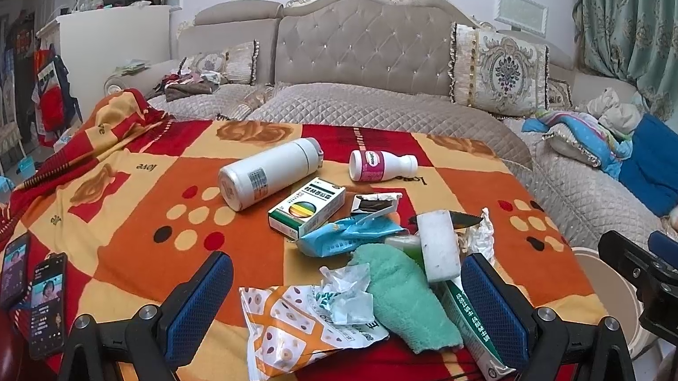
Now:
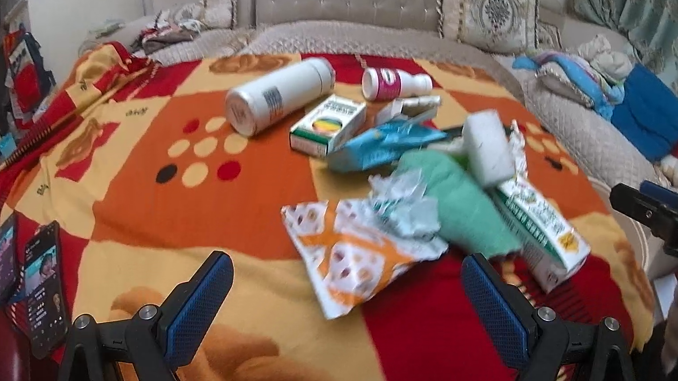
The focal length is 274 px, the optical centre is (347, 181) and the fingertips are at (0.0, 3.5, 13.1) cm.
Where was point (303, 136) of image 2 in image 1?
[278, 219]
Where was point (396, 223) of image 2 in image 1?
[330, 313]
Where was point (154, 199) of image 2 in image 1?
[149, 256]
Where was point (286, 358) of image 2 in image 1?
out of view
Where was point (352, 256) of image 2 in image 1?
[279, 338]
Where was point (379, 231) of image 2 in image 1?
[319, 317]
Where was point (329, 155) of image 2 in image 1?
[299, 239]
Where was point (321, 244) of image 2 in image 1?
[260, 323]
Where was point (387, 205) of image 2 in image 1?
[324, 297]
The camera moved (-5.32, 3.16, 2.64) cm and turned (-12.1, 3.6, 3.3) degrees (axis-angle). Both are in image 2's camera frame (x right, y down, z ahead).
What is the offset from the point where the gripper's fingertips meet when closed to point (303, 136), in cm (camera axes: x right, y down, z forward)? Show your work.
Match in image 1: (278, 219)
Lens distortion: small
Corrected for the turn = (278, 219) rotated by (12.1, -3.6, -3.3) degrees = (261, 165)
Shift in x = 261 - 303 = -42 px
Pixels from centre = 261 - 347 = -86 px
Depth = (focal length · move right - pixels from centre · move ahead) / shift = (274 · (-5.32) - (-86) · 2.64) / (-42) = (-1457.68 - (-227.04)) / (-42) = -1230.64 / (-42) = 29.3 cm
Right of the camera = (x - centre x) · depth / focal length = (303 - 347) · 29.3 / 274 = -4.7 cm
Down from the camera = (y - centre y) · depth / focal length = (136 - 181) · 29.3 / 274 = -4.8 cm
From the fingertips = (right, down, depth) - fingertips = (-4.7, -4.8, 29.3) - (0.0, 3.5, 13.1) = (-4.7, -8.3, 16.2) cm
Between the fingers? no
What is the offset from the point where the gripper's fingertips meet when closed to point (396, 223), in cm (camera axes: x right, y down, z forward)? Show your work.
Match in image 1: (330, 313)
Lens distortion: small
Corrected for the turn = (330, 313) rotated by (12.1, -3.6, -3.3) degrees = (320, 249)
Shift in x = 320 - 396 = -76 px
Pixels from centre = 320 - 347 = -27 px
Depth = (focal length · move right - pixels from centre · move ahead) / shift = (274 · (-5.32) - (-27) · 2.64) / (-76) = (-1457.68 - (-71.28)) / (-76) = -1386.4 / (-76) = 18.2 cm
Right of the camera = (x - centre x) · depth / focal length = (396 - 347) · 18.2 / 274 = 3.3 cm
Down from the camera = (y - centre y) · depth / focal length = (223 - 181) · 18.2 / 274 = 2.8 cm
From the fingertips = (right, down, depth) - fingertips = (3.3, 2.8, 18.2) - (0.0, 3.5, 13.1) = (3.3, -0.7, 5.1) cm
Between the fingers? no
